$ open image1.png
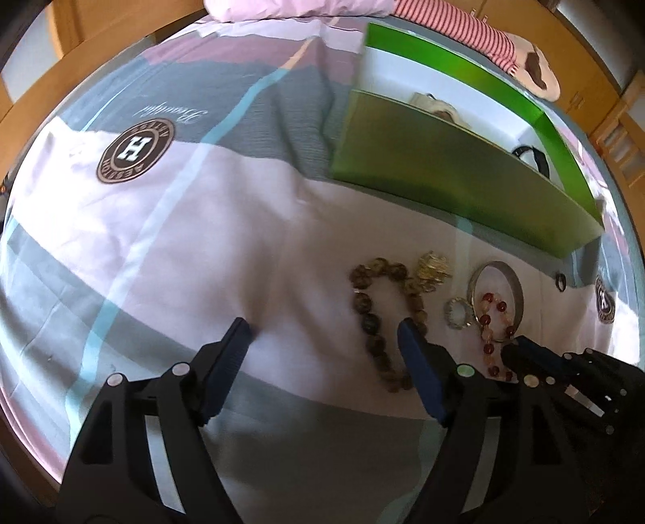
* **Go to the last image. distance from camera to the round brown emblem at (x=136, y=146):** 6.1 in
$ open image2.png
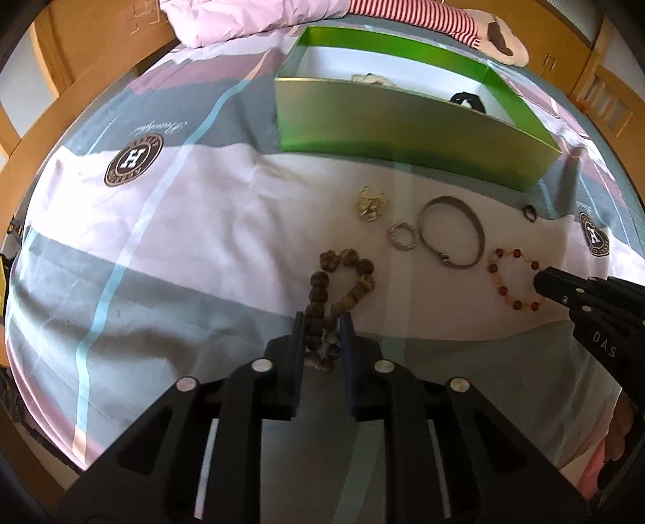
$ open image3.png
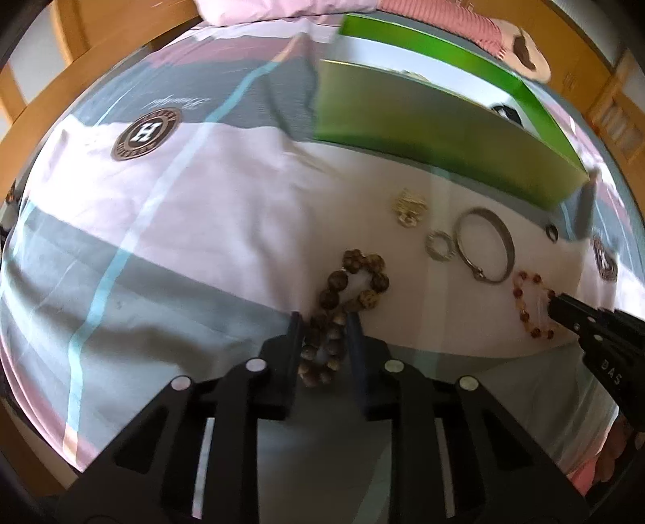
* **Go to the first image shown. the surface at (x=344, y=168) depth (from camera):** 6.0 in
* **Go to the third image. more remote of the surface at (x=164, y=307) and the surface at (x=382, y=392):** the surface at (x=164, y=307)
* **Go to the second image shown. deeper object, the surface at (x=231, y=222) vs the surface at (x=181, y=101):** the surface at (x=181, y=101)
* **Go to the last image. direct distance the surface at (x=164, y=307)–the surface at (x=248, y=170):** 4.2 in
